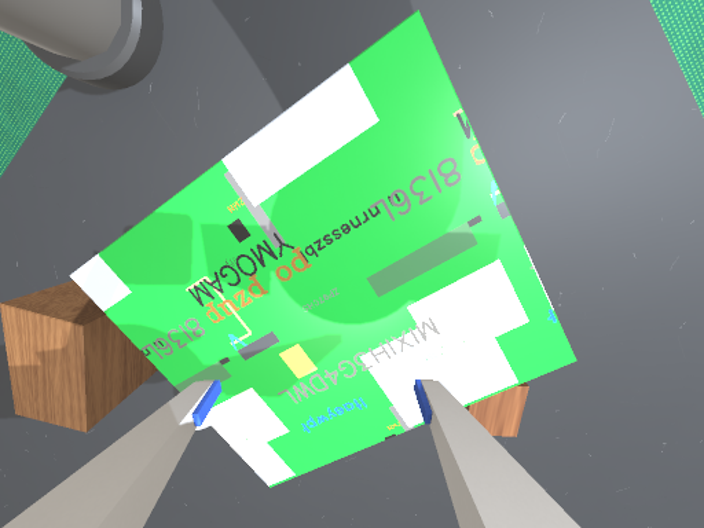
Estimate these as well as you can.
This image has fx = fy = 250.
1. Now find how far the block at 68,358 is from the spot at pixel 261,260. Roughly is fine. Answer in a sentence.
As the crow flies, the spot at pixel 261,260 to the block at 68,358 is 15 centimeters.
2. Find the depth of the spot at pixel 381,409. Roughly is fine. Answer in a sentence.
The spot at pixel 381,409 has a depth from the camera of 16 centimeters.
3. distance from camera to the spot at pixel 151,116? Roughly is fine. Answer in a sentence.
In camera coordinates, the spot at pixel 151,116 has a depth of 19 centimeters.
4. Now find how far the box at 337,268 is from the spot at pixel 151,116. Roughly is fine. Answer in a sentence.
The real-world distance between the spot at pixel 151,116 and the box at 337,268 is approximately 19 centimeters.
5. Find the real distance, not the image one, between the spot at pixel 279,490 and the spot at pixel 217,61. Roughly is fine. Answer in a sentence.
A string stretched from the spot at pixel 279,490 to the spot at pixel 217,61 would measure 42 centimeters.
6. The block at 68,358 is how far from the camera? Roughly is fine. Answer in a sentence.
Measured from the camera, the block at 68,358 is 16 centimeters away.
7. Please report the distance between the lens and the spot at pixel 406,345. Roughly is fine. Answer in a sentence.
Seen from the camera, the spot at pixel 406,345 lies at a depth of 14 centimeters.
